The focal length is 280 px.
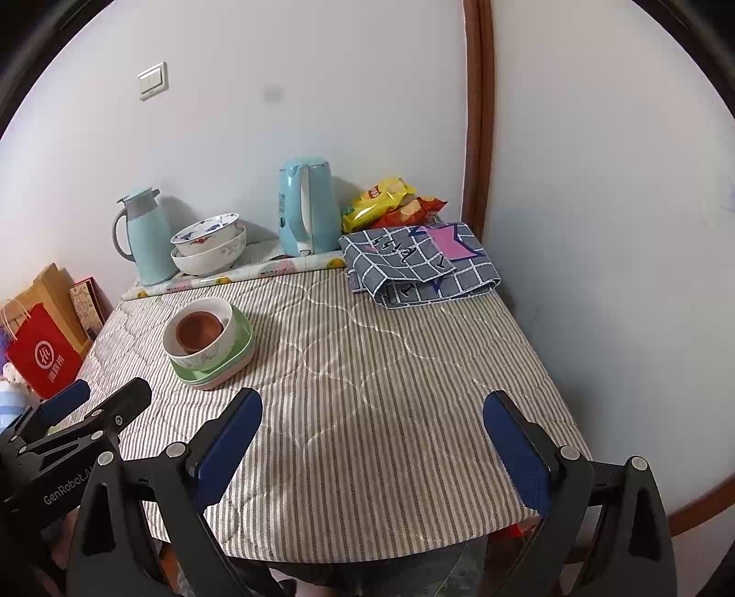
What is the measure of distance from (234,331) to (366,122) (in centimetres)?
55.2

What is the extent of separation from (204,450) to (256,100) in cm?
71.3

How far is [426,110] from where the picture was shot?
0.56 meters

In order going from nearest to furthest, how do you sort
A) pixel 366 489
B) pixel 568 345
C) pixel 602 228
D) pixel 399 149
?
pixel 366 489, pixel 602 228, pixel 568 345, pixel 399 149

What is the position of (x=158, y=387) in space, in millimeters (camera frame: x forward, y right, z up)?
(348, -347, -120)

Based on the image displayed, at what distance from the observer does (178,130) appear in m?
0.47

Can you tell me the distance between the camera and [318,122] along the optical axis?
0.55 m

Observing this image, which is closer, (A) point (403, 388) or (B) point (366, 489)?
(B) point (366, 489)

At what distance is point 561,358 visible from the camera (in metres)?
0.47

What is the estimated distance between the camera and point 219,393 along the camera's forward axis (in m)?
0.35

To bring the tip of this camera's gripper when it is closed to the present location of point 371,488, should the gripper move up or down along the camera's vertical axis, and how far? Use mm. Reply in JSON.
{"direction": "down", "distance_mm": 150}

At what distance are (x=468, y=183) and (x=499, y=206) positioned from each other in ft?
0.38

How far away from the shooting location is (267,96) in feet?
1.57

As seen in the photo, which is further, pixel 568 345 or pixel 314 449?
pixel 568 345

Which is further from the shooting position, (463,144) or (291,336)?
(463,144)

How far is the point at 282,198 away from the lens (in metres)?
0.53

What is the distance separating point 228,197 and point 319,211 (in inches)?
11.33

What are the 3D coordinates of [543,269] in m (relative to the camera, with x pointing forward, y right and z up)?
(0.502, 0.349, 0.089)

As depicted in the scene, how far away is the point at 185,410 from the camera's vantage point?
0.32 metres

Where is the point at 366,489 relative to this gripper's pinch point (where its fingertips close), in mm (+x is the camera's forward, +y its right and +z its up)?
(129, -8, -150)

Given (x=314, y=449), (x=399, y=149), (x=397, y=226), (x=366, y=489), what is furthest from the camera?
(x=399, y=149)

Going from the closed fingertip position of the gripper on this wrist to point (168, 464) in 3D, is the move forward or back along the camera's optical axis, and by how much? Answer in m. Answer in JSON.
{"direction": "back", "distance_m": 0.072}

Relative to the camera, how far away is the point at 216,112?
1.549 ft

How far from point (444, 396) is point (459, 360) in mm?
67

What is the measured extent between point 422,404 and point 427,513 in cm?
13.8

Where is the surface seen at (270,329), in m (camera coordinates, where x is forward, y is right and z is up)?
(0.445, -0.169, -0.026)

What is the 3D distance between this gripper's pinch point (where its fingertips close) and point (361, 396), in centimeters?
23.0
